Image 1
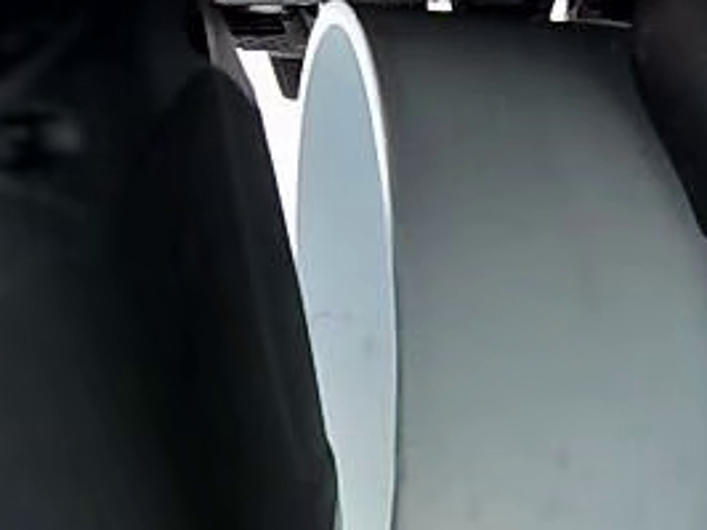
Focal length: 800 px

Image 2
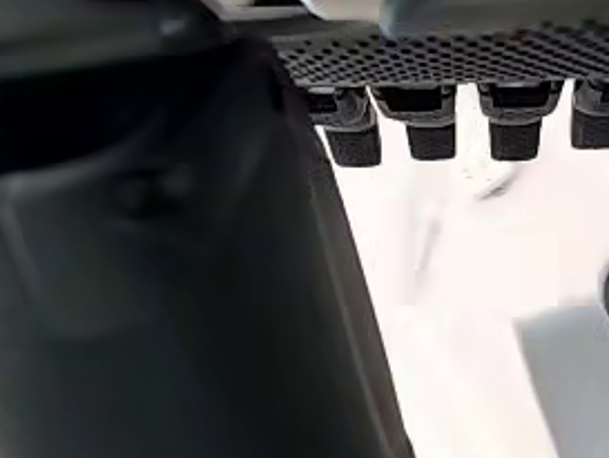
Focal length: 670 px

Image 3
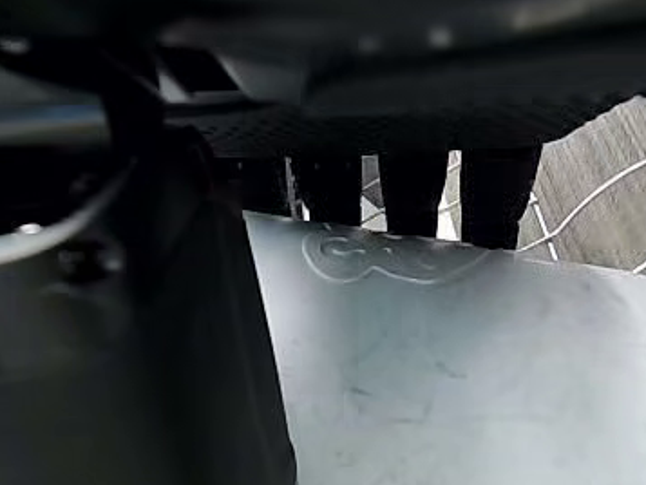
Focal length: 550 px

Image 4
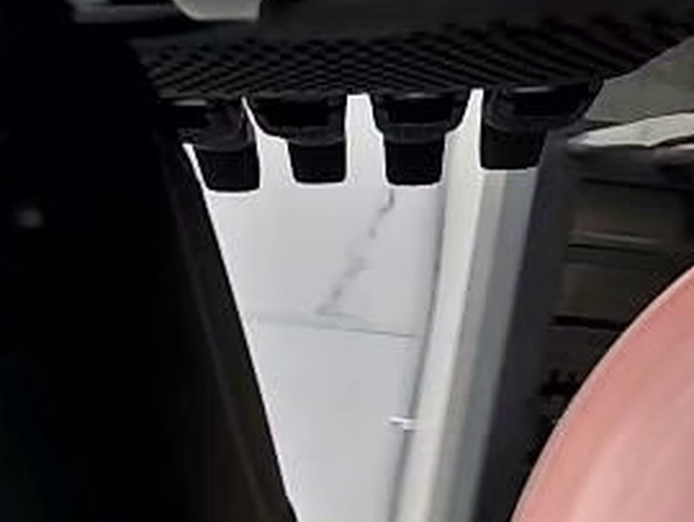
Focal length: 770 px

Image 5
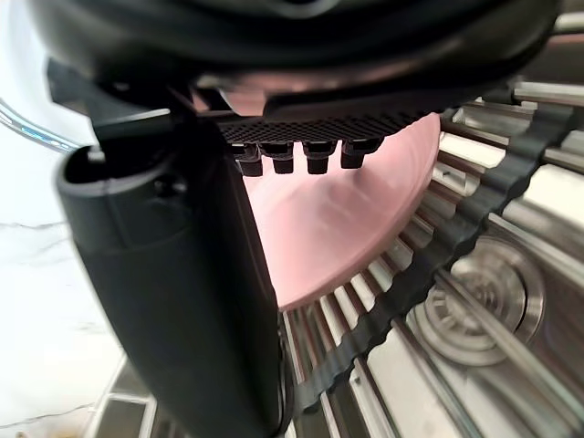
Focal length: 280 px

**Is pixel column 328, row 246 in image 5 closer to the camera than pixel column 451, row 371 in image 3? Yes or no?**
no

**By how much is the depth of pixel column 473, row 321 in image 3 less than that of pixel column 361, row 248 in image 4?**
14.2 inches

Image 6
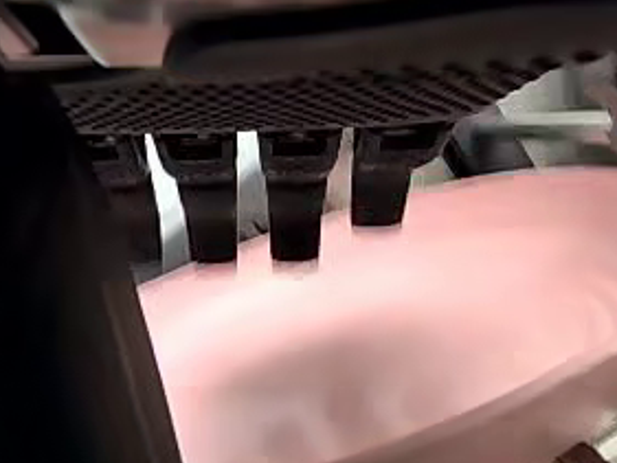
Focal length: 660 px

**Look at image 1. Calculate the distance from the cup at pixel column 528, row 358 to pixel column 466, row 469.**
0.5 inches

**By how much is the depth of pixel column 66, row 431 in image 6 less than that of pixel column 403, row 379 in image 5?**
3.2 inches

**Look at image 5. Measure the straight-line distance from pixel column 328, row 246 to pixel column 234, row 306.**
3.1 inches

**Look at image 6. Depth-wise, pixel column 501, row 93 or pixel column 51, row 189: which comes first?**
pixel column 51, row 189

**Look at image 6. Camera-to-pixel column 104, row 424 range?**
2.1 inches

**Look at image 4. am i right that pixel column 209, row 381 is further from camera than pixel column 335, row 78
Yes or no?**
no

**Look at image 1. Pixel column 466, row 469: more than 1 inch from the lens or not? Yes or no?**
yes

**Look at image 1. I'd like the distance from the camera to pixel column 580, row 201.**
3.1 inches

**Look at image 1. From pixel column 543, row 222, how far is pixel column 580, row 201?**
0.2 inches

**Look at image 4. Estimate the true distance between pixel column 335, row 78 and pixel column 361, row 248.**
14.7 inches

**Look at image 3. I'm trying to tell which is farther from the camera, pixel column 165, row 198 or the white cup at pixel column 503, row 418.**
the white cup at pixel column 503, row 418

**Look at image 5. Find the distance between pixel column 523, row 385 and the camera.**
4.2 inches

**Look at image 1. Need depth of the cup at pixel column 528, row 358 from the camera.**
3.0 inches

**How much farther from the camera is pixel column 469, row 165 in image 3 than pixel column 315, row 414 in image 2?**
2.3 inches

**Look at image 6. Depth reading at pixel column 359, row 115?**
3.7 inches

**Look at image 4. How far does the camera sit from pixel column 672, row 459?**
8.4 inches

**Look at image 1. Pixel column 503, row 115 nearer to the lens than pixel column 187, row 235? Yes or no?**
no

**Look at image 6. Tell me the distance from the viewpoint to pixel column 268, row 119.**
3.7 inches

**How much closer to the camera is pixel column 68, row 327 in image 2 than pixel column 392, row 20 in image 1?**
1.3 inches

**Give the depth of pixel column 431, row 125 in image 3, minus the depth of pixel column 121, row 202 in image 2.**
1.2 inches

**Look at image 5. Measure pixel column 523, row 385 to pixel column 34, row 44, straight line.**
21.6 inches

